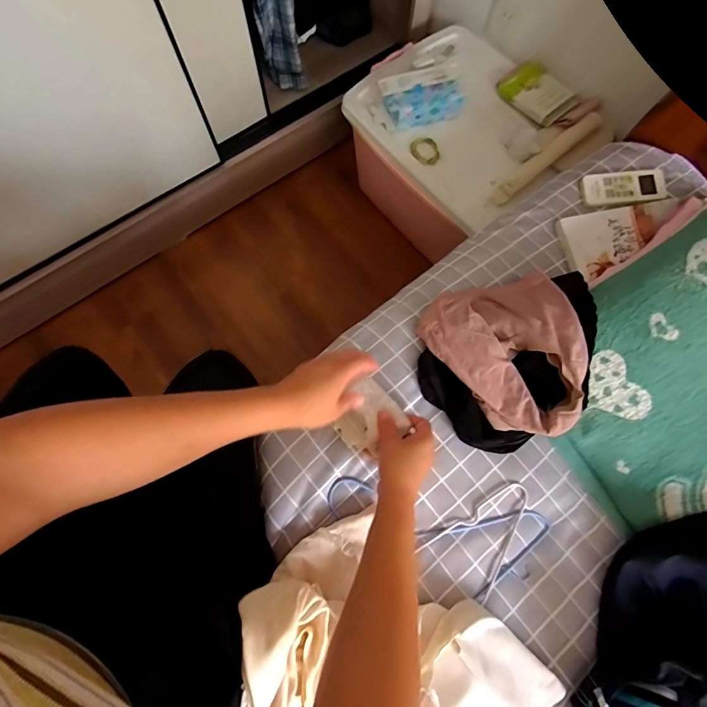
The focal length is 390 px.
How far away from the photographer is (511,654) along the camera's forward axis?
46.9 centimetres

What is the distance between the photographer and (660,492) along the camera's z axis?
50.7cm

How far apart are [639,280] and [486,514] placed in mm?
387

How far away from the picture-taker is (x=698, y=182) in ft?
2.187

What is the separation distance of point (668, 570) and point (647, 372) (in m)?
0.240

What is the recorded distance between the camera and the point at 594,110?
2.898 feet

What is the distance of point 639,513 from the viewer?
1.709 ft

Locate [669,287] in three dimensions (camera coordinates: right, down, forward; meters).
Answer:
(0.425, -0.089, 0.529)

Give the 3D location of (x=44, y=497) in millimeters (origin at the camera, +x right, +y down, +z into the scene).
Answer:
(-212, 99, 269)

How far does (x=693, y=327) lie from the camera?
510 mm

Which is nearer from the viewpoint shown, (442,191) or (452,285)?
(452,285)

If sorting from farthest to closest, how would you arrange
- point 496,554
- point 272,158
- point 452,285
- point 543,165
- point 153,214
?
point 272,158
point 153,214
point 543,165
point 452,285
point 496,554

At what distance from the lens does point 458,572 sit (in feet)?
1.681

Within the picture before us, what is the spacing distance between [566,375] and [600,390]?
0.223 ft

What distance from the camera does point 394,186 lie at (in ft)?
3.645

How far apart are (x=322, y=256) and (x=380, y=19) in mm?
778

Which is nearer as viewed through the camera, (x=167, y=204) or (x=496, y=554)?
(x=496, y=554)

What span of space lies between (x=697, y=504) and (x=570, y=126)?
31.81 inches

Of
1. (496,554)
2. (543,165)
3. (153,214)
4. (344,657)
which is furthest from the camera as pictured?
(153,214)

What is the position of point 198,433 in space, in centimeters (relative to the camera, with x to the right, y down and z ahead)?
(-14.1, 7.3, 35.7)

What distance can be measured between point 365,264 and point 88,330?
0.788m

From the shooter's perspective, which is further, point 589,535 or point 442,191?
point 442,191

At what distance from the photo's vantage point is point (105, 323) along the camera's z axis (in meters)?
1.092
